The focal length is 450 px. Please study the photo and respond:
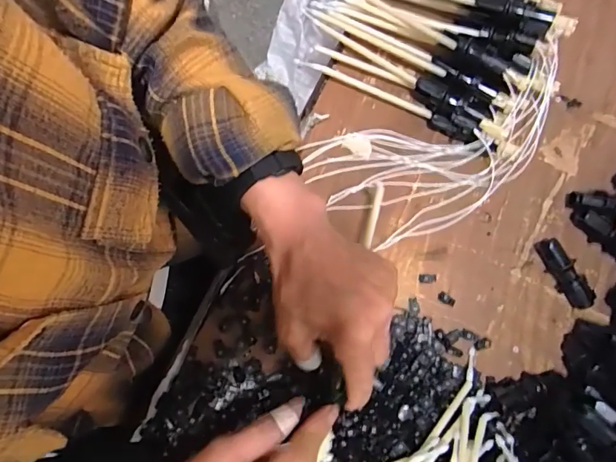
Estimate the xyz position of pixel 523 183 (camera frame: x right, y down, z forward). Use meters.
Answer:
(0.205, -0.045, 0.425)

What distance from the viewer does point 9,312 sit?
0.193 m

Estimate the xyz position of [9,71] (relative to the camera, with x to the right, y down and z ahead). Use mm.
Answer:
(-113, -60, 169)

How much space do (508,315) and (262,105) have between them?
11.37 inches

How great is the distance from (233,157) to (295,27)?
0.443 meters

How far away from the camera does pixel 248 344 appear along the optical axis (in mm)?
390

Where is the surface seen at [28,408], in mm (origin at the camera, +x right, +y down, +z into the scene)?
(-138, 88, 222)

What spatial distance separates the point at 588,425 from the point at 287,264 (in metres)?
0.246

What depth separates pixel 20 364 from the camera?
0.213 meters

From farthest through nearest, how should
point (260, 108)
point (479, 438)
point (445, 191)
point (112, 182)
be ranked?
point (445, 191) → point (479, 438) → point (260, 108) → point (112, 182)

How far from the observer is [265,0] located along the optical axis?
1213mm

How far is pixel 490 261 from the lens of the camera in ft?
1.348

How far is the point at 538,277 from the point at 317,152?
0.234 metres

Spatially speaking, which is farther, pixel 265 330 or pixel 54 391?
pixel 265 330

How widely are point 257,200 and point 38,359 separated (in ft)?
0.473

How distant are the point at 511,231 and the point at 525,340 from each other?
0.099 metres

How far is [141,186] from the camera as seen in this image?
0.794ft

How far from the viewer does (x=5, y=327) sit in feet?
0.632

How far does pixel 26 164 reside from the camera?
0.608 ft

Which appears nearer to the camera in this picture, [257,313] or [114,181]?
[114,181]

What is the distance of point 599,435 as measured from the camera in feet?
1.037

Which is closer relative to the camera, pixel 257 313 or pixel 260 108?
pixel 260 108

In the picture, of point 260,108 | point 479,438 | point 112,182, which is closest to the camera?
point 112,182
